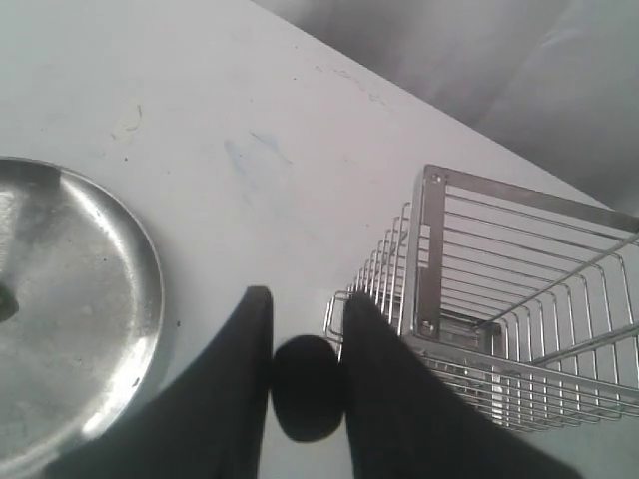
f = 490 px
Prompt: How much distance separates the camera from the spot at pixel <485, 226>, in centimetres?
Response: 54.5 cm.

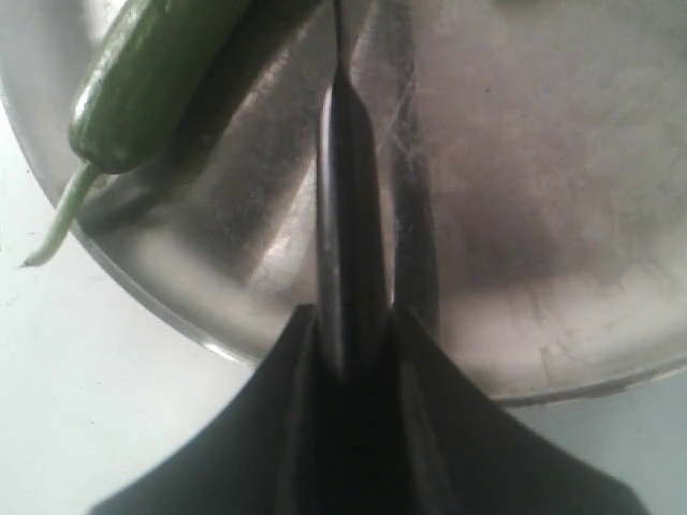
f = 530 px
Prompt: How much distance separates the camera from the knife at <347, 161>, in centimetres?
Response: 11.5 cm.

